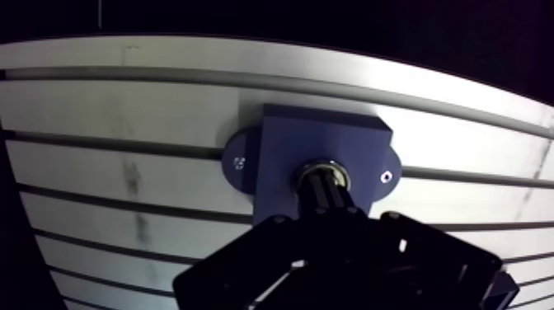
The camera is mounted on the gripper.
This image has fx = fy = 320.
please estimate depth for pixel column 229, row 145
I need it in centimetres. Leave out the unit. 19.2
Say how far the point at column 330, row 167 is from pixel column 392, row 64. I need it in centimetres. Leave out the unit. 7.5
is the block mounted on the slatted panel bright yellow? no, the block on the panel is dark blue.
What's the distance to pixel column 341, row 51 from the camera position (centimetres)? Leave out the unit. 17.6
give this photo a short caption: gripper at a blue block on pale slats
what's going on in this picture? a black gripper is in front of a dark blue block with rounded side tabs, which sits on a pale slatted surface with a dark background behind it.
Between the point at column 330, row 167 and pixel column 471, row 201, what's closest to the camera? point at column 330, row 167
